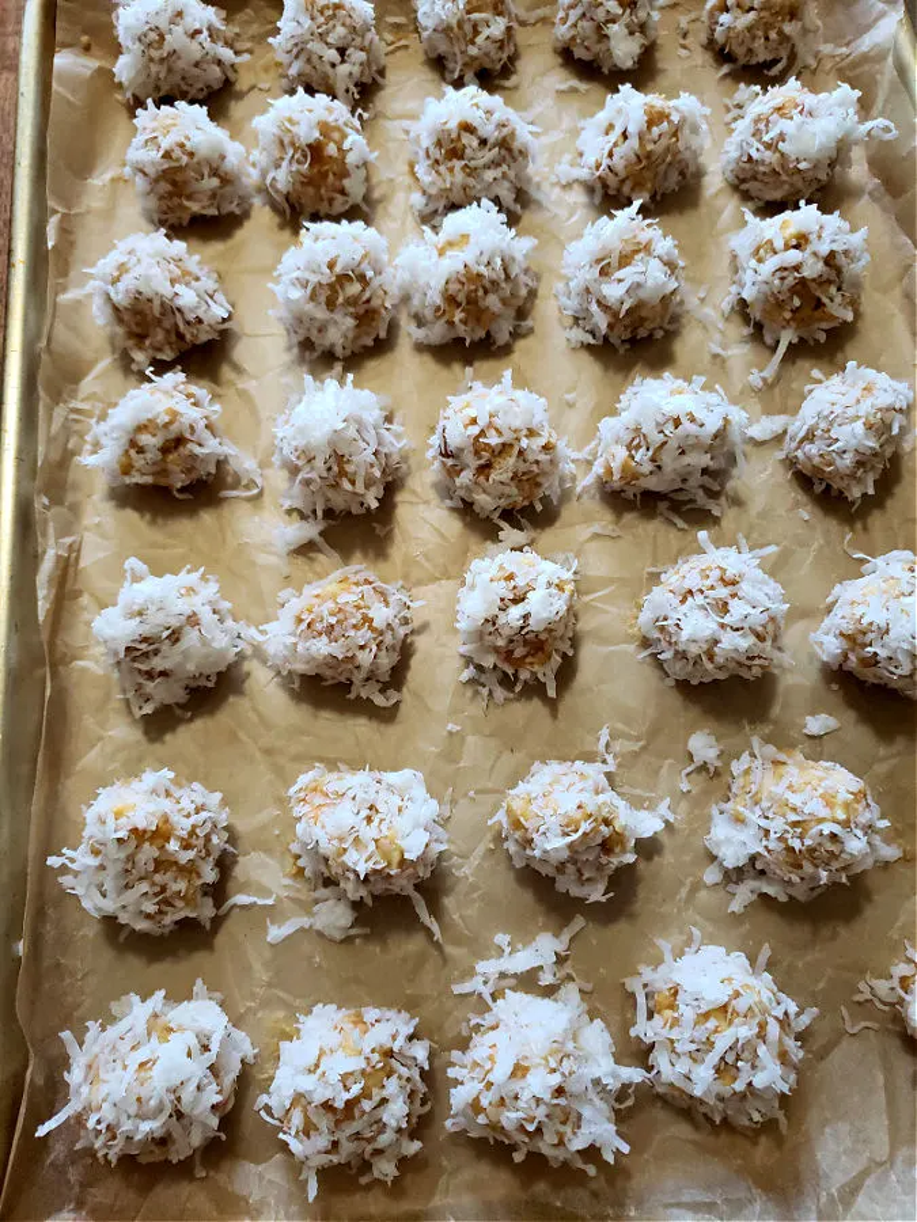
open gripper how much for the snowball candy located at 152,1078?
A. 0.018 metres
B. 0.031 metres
B.
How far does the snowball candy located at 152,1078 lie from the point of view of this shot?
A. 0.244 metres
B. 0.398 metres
A.
